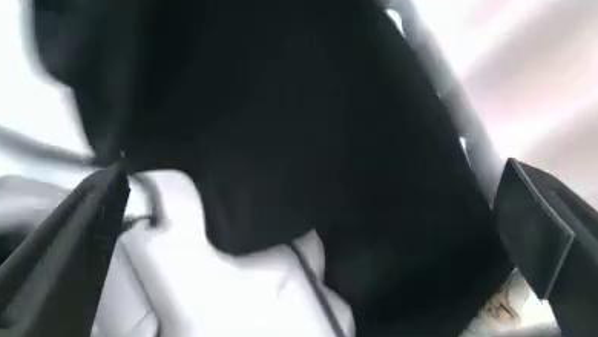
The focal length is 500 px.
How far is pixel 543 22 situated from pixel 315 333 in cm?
87.1

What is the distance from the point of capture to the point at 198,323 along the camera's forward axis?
1.073 m

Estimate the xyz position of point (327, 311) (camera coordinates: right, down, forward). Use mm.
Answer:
(67, 339, 1163)

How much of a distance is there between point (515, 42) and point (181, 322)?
3.311 feet

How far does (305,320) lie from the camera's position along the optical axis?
1.146 m

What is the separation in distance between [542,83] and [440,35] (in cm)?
31.9

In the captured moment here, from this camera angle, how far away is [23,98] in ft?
3.534

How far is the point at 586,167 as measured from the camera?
1.141m

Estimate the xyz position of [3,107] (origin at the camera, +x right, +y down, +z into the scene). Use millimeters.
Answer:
(-650, -134, 1059)

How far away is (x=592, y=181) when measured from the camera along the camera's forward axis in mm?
1140

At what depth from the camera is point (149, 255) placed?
3.565 feet

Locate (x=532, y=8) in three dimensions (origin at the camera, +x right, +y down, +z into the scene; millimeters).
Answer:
(526, -360, 1143)

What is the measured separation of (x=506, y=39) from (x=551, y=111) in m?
0.204

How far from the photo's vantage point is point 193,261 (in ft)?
3.655

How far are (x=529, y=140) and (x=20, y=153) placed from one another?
1.195m

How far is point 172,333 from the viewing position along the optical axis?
1.050 metres

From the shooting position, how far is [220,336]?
1077mm
